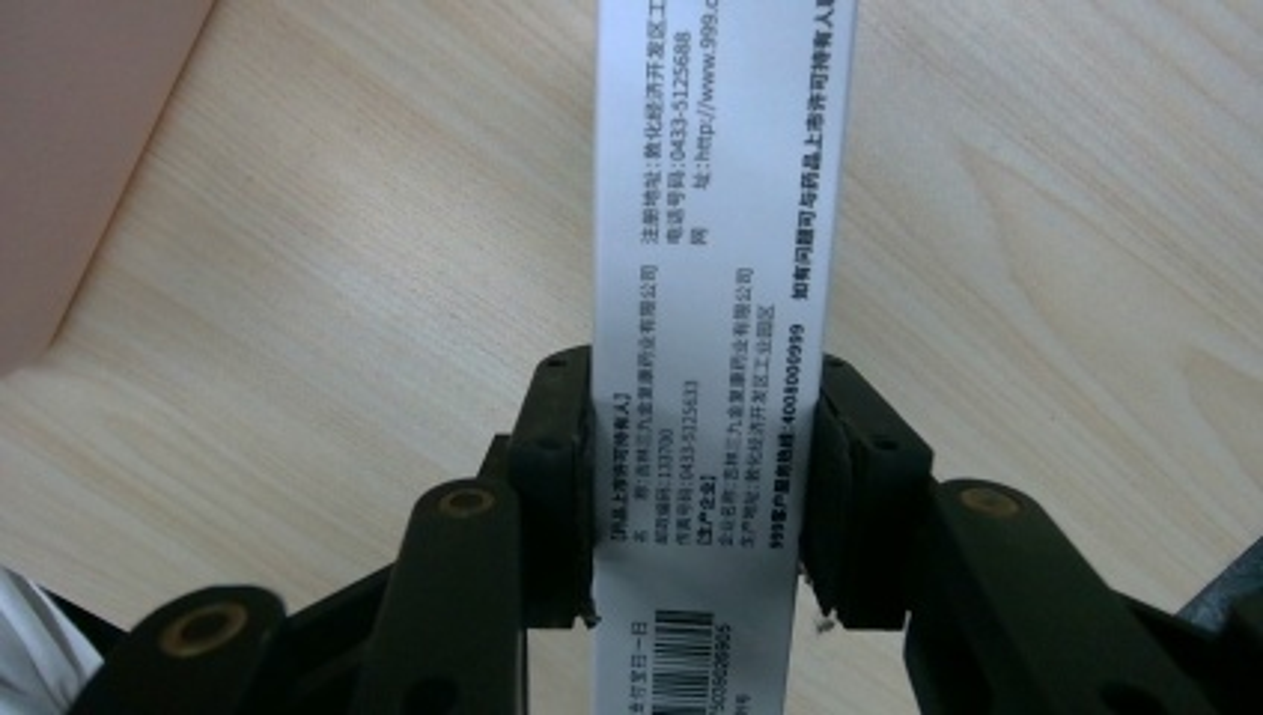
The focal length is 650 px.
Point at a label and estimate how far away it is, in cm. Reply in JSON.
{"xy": [722, 72], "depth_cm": 6.0}
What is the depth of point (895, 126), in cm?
16.0
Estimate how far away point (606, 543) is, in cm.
8.0
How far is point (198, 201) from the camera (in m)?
0.167
